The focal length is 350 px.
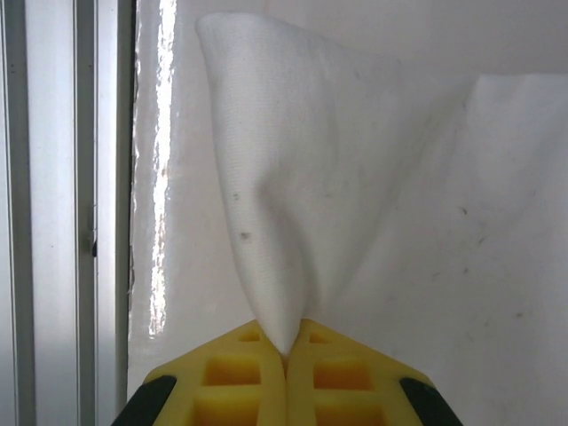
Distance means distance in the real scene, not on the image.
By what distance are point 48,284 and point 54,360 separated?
38 mm

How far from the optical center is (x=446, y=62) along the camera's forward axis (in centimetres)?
14.8

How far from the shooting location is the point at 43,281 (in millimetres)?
159

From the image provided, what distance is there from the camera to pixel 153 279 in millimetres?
162

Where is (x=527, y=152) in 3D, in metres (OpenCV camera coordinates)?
(0.106, -0.026, 0.150)

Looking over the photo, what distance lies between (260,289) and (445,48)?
13.4 cm

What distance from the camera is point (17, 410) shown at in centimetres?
16.8

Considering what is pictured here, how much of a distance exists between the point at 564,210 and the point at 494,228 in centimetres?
3.1

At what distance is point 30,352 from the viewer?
0.539 feet

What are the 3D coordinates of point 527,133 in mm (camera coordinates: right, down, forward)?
(106, -34, 149)

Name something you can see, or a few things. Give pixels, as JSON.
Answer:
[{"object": "t-shirt", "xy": [293, 177]}]

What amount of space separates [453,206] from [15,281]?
201 millimetres

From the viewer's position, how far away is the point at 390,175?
0.479ft

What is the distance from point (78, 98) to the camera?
0.485 ft

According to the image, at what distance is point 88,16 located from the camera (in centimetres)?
14.3
